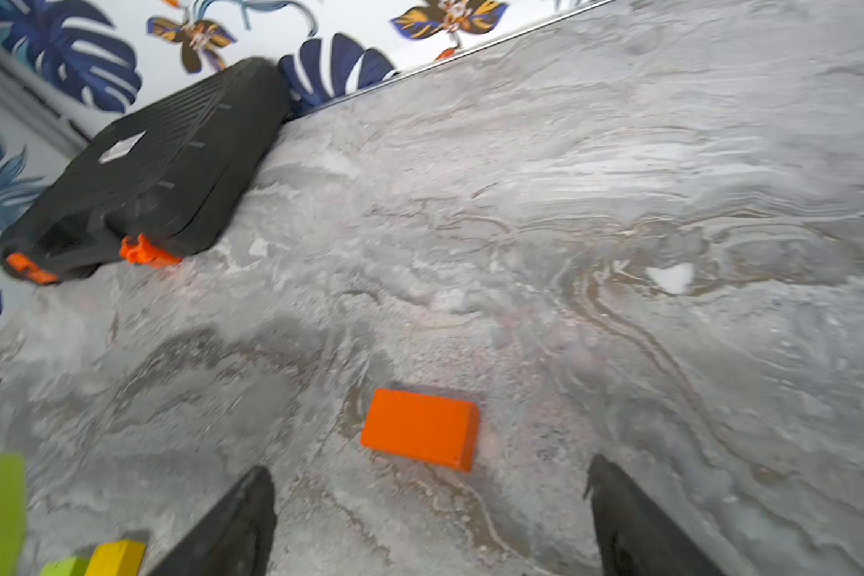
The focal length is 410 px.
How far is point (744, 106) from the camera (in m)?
0.27
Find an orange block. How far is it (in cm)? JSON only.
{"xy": [419, 428], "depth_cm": 21.1}
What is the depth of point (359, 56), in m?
0.56
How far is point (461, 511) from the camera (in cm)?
19.5
